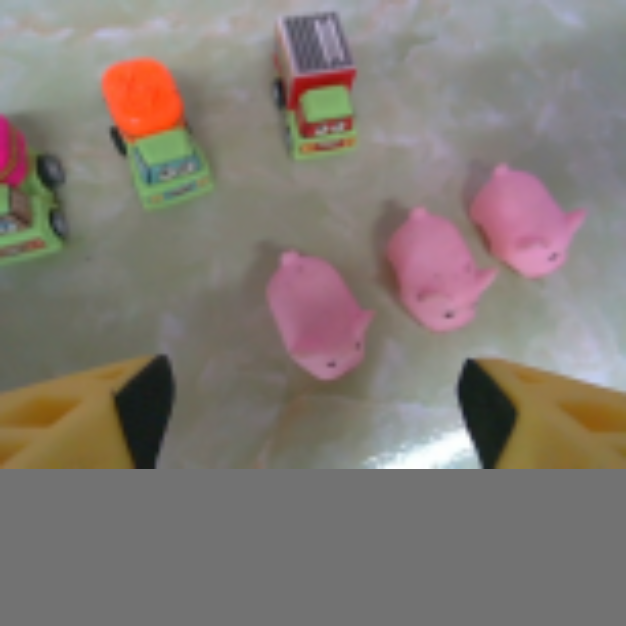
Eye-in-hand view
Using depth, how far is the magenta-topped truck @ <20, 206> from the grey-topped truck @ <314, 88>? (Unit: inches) 4.5in.
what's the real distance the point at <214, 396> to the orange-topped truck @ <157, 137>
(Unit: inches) 3.9in.
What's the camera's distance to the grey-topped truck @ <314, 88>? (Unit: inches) 6.0in.
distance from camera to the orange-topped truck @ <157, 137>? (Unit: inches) 5.4in.
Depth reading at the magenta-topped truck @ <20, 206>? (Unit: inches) 5.2in.
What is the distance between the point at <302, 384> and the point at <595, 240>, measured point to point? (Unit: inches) 6.1in.
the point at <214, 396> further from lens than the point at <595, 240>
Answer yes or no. No.
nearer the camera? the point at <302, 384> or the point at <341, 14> The point at <302, 384>.
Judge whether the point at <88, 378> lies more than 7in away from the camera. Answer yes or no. No.
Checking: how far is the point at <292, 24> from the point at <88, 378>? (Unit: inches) 5.5in.
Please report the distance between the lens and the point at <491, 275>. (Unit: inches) 5.6in.
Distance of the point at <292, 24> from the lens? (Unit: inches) 5.9in.
